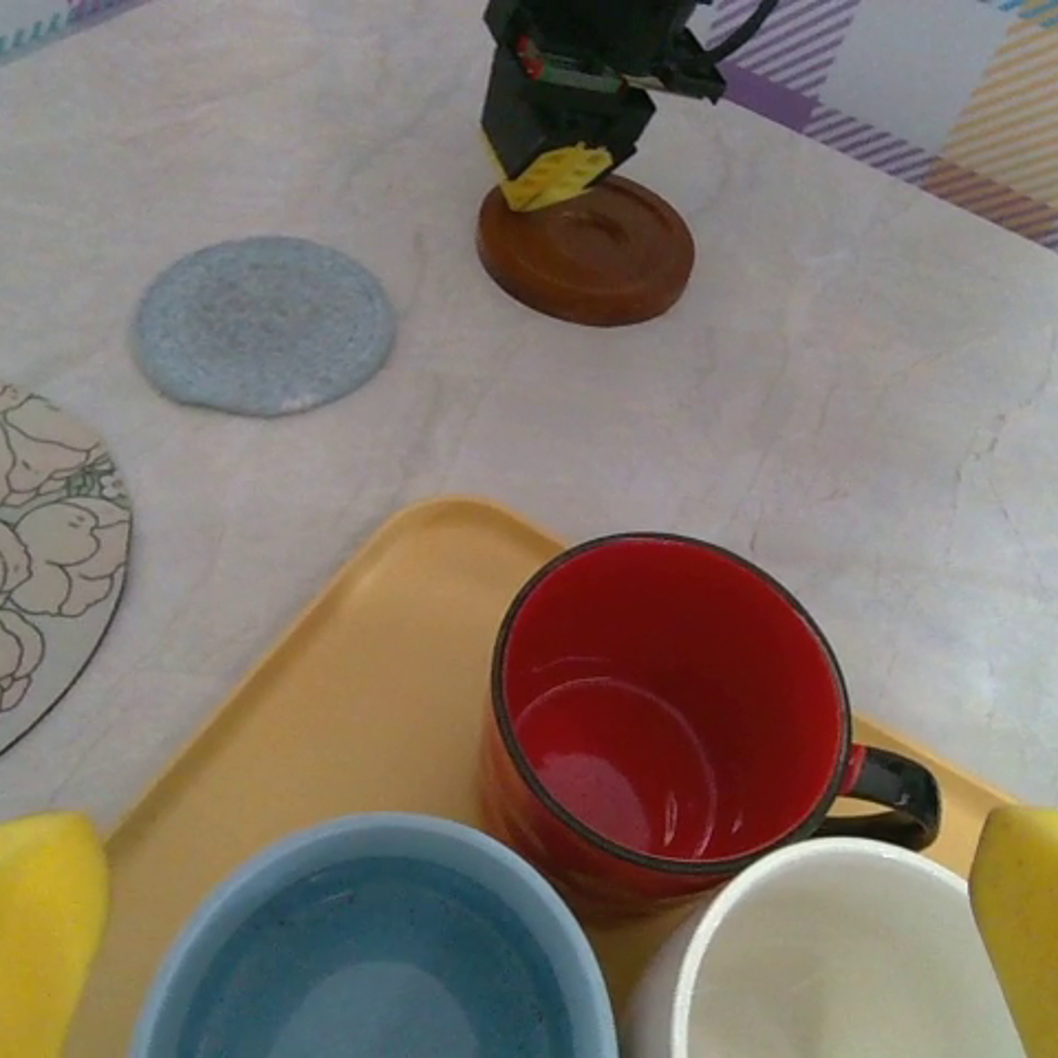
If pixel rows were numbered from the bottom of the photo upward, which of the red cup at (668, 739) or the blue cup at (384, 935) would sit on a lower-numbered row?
The blue cup
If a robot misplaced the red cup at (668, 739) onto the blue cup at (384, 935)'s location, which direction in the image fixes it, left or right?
Right
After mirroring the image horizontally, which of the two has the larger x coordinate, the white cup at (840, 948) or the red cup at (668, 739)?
The red cup
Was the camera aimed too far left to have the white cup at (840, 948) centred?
Yes
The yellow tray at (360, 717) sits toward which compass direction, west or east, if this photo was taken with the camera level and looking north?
West
